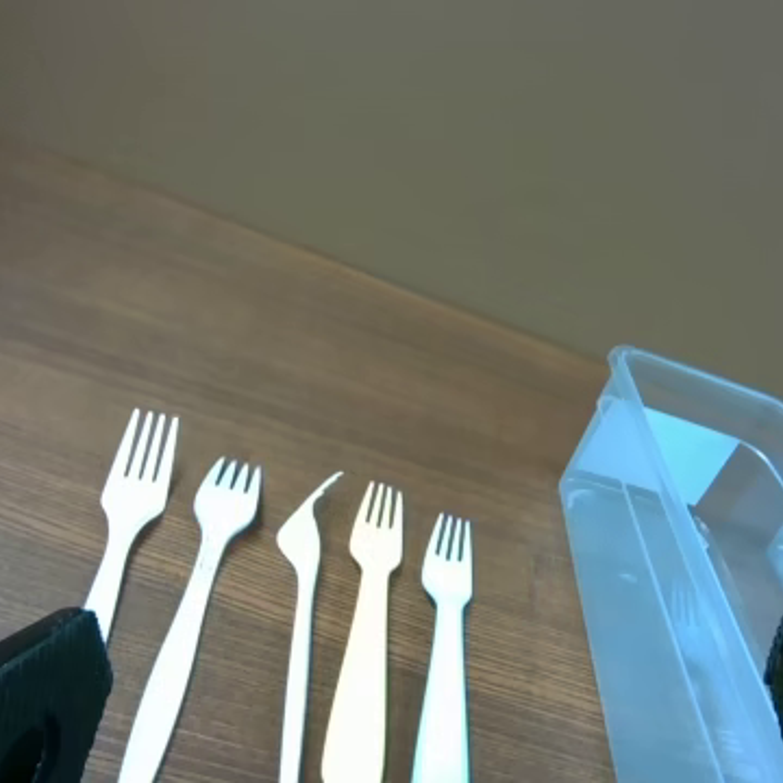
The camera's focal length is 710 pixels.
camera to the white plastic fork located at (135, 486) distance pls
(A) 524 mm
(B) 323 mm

B

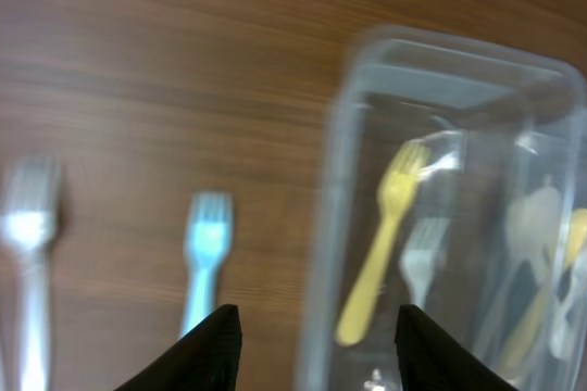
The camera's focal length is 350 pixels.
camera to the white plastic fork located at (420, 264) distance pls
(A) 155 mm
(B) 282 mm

B

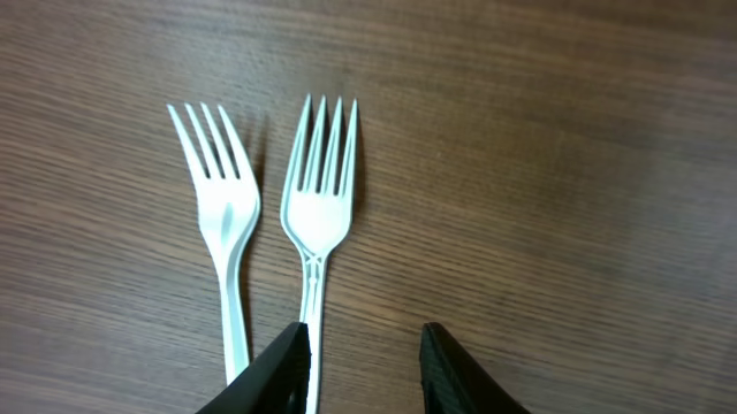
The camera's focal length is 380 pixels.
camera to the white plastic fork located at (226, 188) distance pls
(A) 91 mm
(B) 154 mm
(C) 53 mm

B

